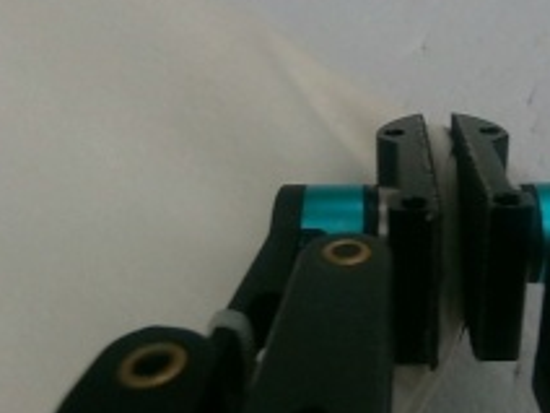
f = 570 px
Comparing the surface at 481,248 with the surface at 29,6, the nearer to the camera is the surface at 481,248.
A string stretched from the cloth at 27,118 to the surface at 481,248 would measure 0.113 m.
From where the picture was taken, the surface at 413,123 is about 0.099 m away.
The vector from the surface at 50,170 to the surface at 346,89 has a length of 0.062 m.
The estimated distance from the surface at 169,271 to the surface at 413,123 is 0.051 m.
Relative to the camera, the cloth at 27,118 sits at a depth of 0.145 m.
